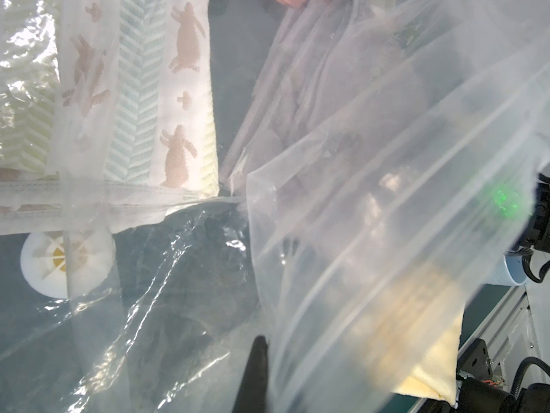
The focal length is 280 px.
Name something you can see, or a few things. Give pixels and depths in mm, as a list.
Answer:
- rabbit-patterned towel (138, 82): 188 mm

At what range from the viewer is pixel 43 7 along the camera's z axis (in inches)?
6.29

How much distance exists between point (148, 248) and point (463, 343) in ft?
1.64

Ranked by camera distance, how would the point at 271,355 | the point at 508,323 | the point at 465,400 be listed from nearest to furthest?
the point at 271,355, the point at 465,400, the point at 508,323

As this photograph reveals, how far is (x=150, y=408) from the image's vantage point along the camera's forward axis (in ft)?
0.70

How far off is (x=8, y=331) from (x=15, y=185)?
0.08 meters

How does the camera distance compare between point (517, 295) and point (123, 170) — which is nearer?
point (123, 170)

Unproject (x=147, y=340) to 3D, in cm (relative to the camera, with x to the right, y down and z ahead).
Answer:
(-9.5, 9.2, 20.9)

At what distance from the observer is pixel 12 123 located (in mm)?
154

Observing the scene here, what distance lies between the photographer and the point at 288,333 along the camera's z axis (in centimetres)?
9.5

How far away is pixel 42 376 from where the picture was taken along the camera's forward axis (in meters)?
0.17

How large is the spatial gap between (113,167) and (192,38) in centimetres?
10.1

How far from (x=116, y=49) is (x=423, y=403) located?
1.697 ft

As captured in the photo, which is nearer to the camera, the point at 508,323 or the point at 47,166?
the point at 47,166

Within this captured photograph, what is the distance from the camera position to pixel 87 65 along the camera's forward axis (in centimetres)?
17.6

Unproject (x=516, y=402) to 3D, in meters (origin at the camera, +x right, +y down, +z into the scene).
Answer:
(0.301, 0.227, 0.363)

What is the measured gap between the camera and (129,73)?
18.7 centimetres

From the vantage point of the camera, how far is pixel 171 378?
220mm
